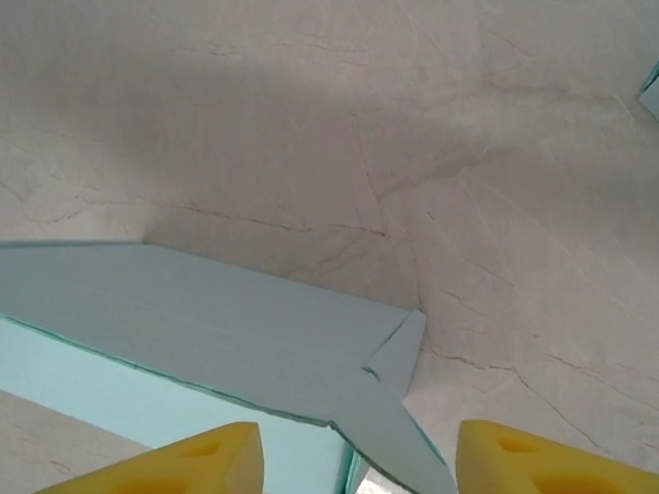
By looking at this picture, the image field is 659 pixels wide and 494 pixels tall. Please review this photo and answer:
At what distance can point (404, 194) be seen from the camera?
228 mm

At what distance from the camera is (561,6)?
21.2 centimetres

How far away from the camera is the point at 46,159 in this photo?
0.287m

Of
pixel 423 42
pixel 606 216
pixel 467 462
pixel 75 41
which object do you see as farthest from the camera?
pixel 75 41

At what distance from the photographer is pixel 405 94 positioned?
230mm

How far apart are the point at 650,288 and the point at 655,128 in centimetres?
6.6

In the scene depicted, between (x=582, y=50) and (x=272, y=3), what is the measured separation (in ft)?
0.483

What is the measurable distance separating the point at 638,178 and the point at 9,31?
13.47 inches

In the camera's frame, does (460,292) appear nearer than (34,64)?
Yes

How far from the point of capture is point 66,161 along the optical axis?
0.283m

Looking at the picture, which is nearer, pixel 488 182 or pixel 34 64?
pixel 488 182

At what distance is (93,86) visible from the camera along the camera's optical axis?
11.03 inches

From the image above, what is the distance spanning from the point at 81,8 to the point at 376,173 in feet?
0.638

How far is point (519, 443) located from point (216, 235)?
201 mm

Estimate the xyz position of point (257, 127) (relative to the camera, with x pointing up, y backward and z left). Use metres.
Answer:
(0.059, -0.251, 0.036)

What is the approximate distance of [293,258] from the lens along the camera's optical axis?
0.242 metres

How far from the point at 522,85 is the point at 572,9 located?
1.47 inches

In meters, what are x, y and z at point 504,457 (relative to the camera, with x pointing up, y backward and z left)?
(-0.031, -0.072, -0.026)

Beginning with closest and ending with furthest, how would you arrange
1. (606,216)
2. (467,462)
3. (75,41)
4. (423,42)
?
(467,462)
(606,216)
(423,42)
(75,41)

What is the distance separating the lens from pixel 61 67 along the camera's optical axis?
0.287 metres

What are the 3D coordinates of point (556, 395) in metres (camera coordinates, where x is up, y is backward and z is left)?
(-0.063, -0.206, -0.097)

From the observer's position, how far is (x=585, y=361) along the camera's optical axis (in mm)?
203

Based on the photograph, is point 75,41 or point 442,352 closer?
point 442,352
